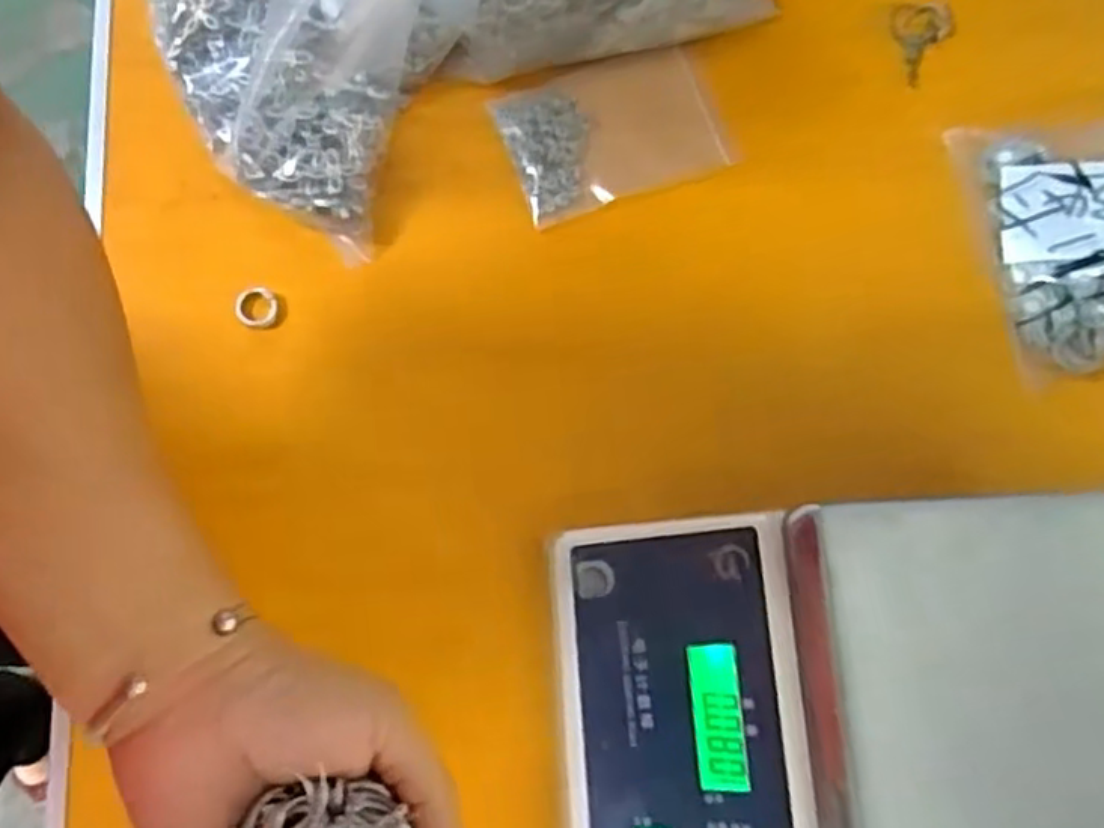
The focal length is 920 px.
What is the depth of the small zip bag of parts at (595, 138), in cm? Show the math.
Opposite edges: (510, 160), (710, 94)
Real size ≈ 11.4 cm
Apparent size = √((710 − 510)² + (160 − 94)²) = 211 px
Distance = focal length × real size / apparent size = 920 × 11.4 / 211 = 49.7 cm
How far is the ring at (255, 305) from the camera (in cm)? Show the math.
Opposite edges: (233, 308), (284, 308)
Real size ≈ 2.7 cm
Apparent size = 284 − 233 = 51 px
Distance = focal length × real size / apparent size = 920 × 2.7 / 51 = 48.7 cm
